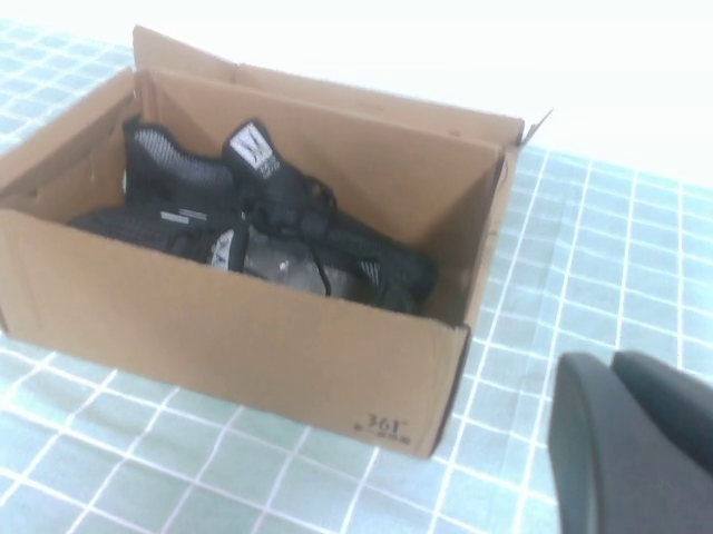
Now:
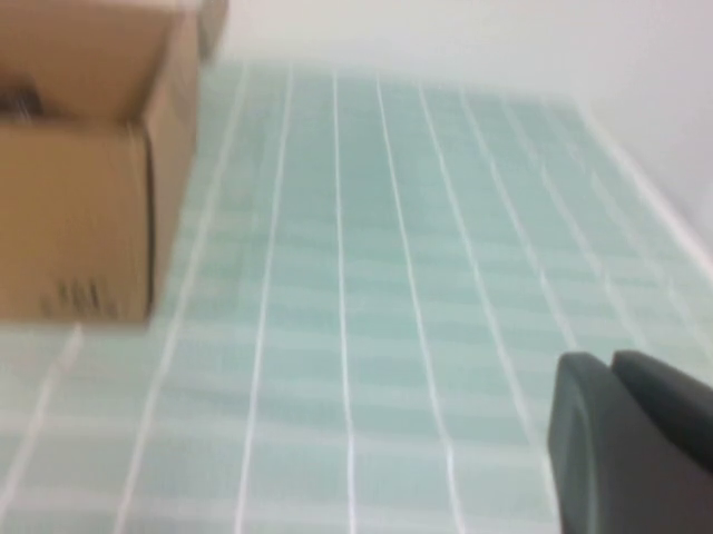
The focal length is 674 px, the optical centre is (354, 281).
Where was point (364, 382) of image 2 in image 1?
out of view
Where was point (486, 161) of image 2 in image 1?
out of view
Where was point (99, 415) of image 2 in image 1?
out of view
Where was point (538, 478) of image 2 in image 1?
out of view
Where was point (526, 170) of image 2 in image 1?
out of view
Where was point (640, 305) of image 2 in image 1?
out of view
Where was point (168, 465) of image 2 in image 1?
out of view
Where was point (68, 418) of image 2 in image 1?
out of view
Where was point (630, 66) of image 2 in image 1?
out of view
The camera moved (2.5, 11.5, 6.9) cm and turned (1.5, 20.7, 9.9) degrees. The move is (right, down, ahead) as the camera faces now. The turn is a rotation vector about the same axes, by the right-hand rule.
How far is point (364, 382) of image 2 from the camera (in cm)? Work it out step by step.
Match in image 1: out of view, so can't triangulate
Depth by eye ~ 39.7 cm
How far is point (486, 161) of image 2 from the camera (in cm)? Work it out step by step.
Match in image 1: out of view, so can't triangulate
Depth by eye ~ 66.1 cm
